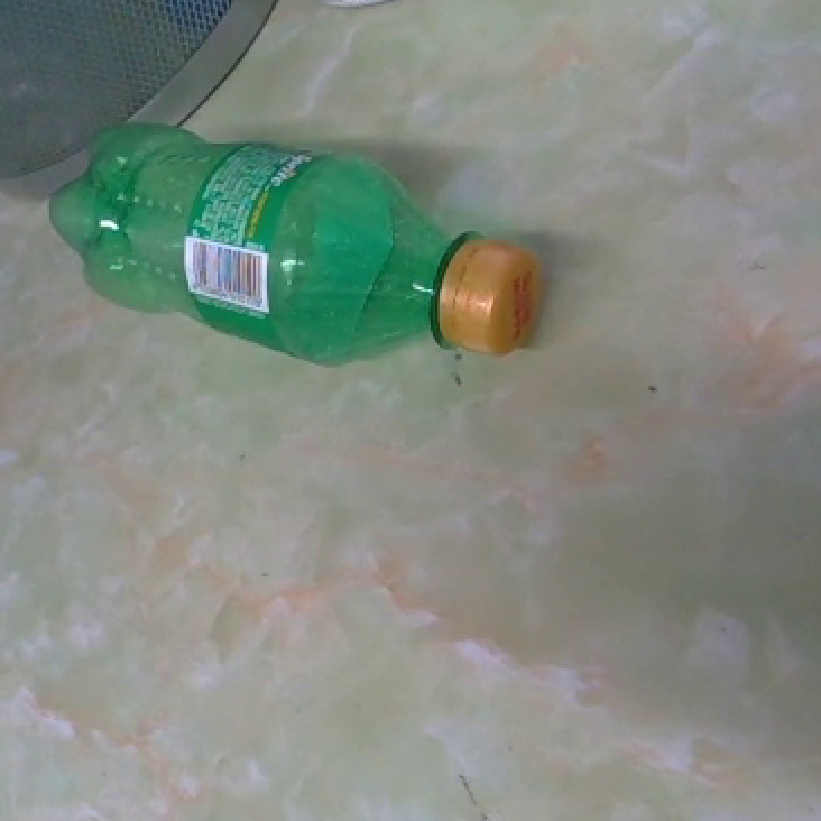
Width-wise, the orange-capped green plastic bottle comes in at 5.5 centimeters.
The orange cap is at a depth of 22.4 centimeters.
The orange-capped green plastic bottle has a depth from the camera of 23.6 centimeters.
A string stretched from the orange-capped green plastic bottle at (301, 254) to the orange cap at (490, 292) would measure 5.2 centimeters.
